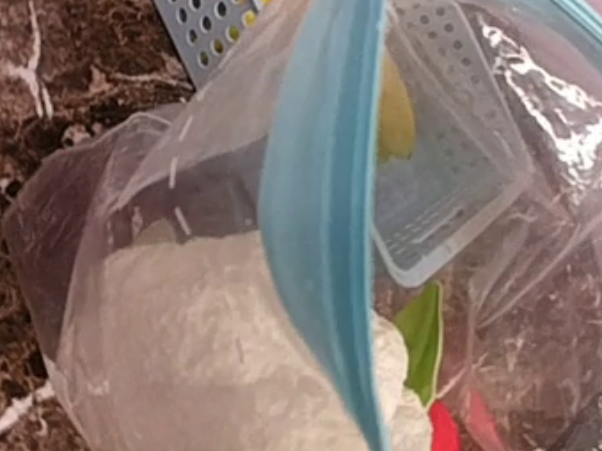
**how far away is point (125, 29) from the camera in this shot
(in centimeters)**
33.4cm

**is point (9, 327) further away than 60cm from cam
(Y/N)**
N

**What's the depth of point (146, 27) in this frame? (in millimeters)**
345mm

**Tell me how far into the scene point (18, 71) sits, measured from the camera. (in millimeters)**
285mm

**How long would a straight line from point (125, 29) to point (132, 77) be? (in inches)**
1.2in

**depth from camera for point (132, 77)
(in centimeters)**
33.0cm

